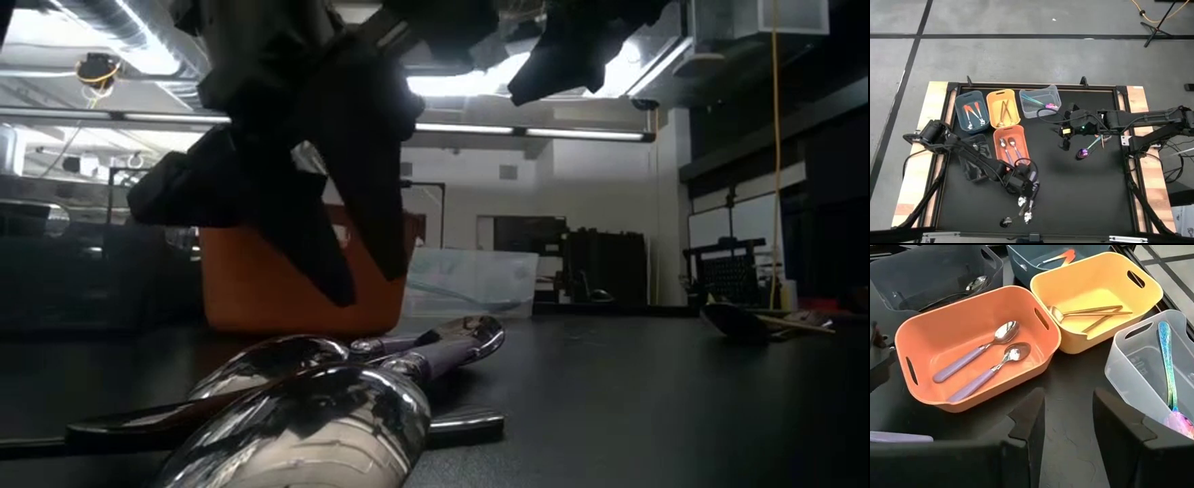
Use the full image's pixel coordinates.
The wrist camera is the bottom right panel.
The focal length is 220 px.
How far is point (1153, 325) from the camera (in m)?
0.349
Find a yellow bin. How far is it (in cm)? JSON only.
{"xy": [1148, 291], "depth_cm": 39.3}
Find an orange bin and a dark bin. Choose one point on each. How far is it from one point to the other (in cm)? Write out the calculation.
Orange bin: at (919, 346), depth: about 33.3 cm
Dark bin: at (891, 275), depth: about 38.5 cm
Difference across the image: about 15.3 cm
Depth difference = 38.5 - 33.3 = 5.2 cm
Distance = sqrt(difference across the image^2 + depth difference^2) = sqrt(15.3^2 + 5.2^2) = 16.2 cm
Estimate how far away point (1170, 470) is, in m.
0.049
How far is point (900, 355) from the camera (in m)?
0.279
